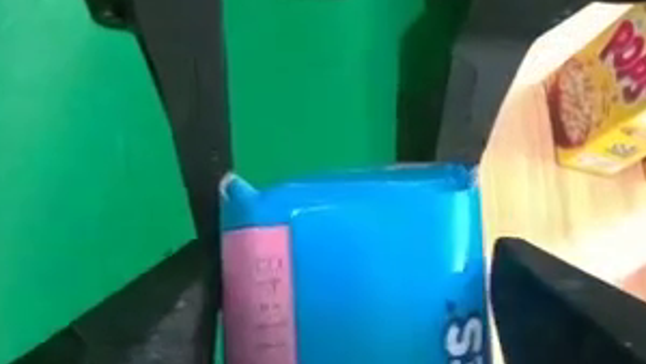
[request] I need to know which of the surface at [311, 207] and the surface at [373, 59] is farther from the camera.
[reply] surface at [373, 59]
[request] Checking: how far is the surface at [134, 350] from my camera right now? [cm] Roughly is fine. Just the number.
[reply] 7
[request] Tell me: the surface at [276, 89] or the surface at [569, 3], which is nearer the camera?
[reply] surface at [569, 3]
[request] From the camera's point of view, is the surface at [410, 141] more than 9cm away?
[reply] yes
[request] What is the depth value of the surface at [410, 67]? [cm] Roughly is fine. Just the number.
[reply] 18
